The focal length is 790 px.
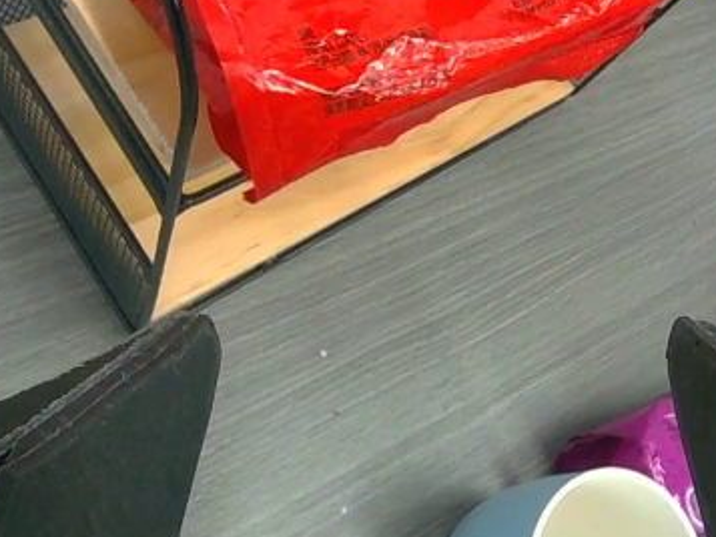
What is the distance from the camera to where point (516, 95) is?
454 millimetres

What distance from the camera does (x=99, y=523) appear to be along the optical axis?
10.7 centimetres

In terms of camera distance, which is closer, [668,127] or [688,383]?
[688,383]

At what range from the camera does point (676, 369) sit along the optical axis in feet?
0.457

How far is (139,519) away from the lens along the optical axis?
0.393ft

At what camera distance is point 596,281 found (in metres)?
0.448

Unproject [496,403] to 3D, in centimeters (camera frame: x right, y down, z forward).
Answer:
(7.2, 7.0, 40.7)

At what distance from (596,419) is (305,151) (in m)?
0.298

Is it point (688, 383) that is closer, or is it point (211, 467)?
point (688, 383)

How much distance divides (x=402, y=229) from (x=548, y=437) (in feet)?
0.441

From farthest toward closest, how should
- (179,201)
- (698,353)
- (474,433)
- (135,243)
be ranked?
(474,433) > (135,243) > (179,201) > (698,353)

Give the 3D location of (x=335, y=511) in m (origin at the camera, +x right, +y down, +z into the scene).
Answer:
(-0.009, 0.111, 0.367)

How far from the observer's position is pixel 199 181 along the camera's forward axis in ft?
0.710

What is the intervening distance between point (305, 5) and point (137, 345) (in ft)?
0.301

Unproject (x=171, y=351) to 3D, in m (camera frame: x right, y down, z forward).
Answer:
(-0.029, 0.013, 0.131)

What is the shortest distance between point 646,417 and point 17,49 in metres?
0.307

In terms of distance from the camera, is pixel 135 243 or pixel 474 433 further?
pixel 474 433

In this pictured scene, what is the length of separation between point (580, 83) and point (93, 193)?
1.038 feet

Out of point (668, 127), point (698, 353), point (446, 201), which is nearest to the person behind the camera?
point (698, 353)

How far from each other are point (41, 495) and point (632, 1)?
18.4 centimetres

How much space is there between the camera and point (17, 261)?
1.172ft

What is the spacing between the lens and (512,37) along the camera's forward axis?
190 millimetres

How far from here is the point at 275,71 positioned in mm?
173
